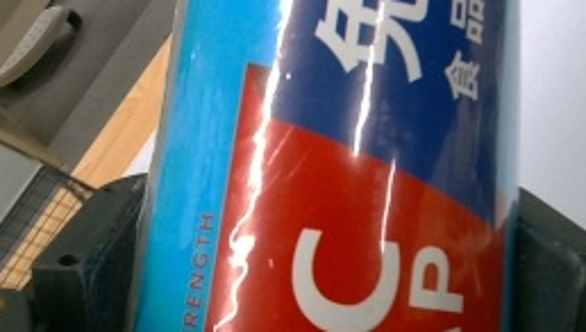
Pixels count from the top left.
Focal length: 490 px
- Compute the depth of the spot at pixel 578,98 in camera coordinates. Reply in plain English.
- The distance between the lens and the spot at pixel 578,98 is 29.3 centimetres.
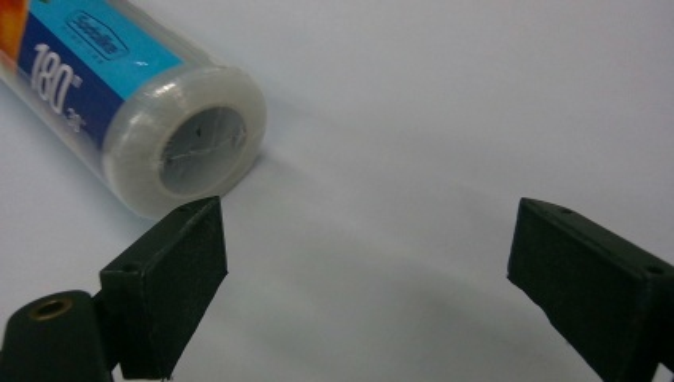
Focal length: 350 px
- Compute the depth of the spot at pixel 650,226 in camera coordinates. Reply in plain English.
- The distance between the lens and the spot at pixel 650,226 is 13.3 centimetres.
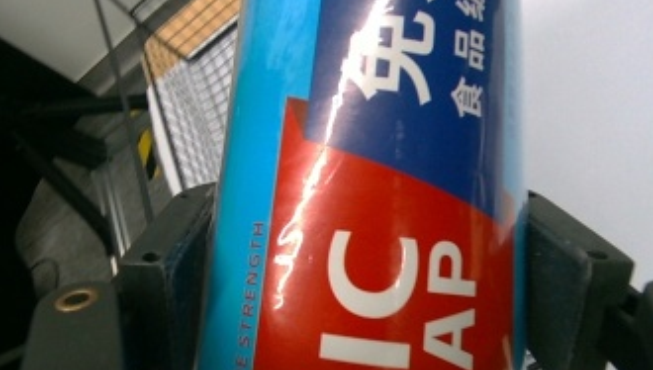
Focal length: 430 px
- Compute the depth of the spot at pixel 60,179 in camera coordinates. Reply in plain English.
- The distance between the lens and the spot at pixel 60,179 is 112.3 centimetres.
